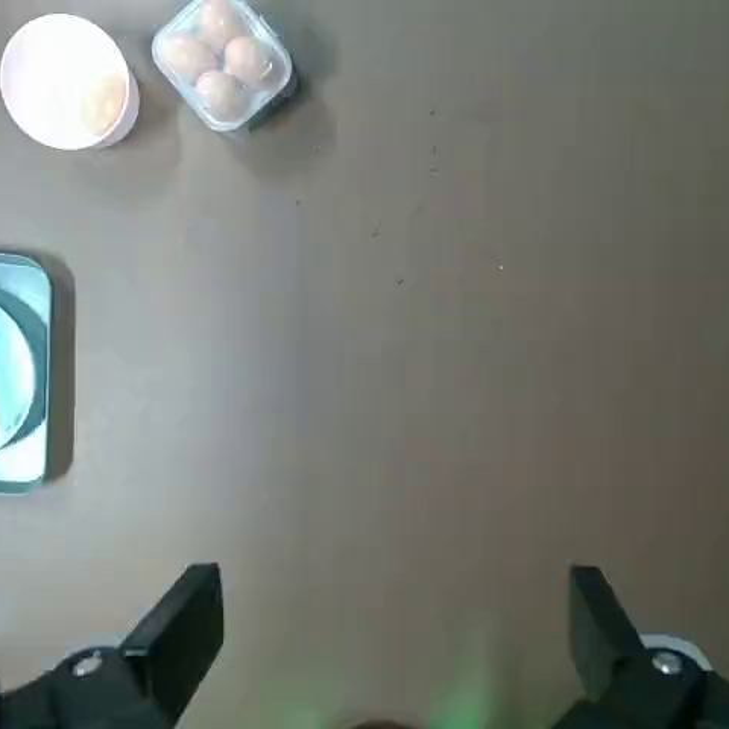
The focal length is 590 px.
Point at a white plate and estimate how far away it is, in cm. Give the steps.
Pixel: (56, 56)
Edge pixels: (10, 113), (122, 57)
Apparent size = √((122 − 10)² + (113 − 57)²) = 125 px
Real size ≈ 11.6 cm
Distance from the camera = focal length × real size / apparent size = 590 × 11.6 / 125 = 54.8 cm
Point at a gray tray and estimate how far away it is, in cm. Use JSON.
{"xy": [12, 280], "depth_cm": 59.4}
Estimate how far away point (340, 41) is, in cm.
57.9
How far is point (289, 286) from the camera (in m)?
0.607
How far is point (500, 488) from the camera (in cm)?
63.5
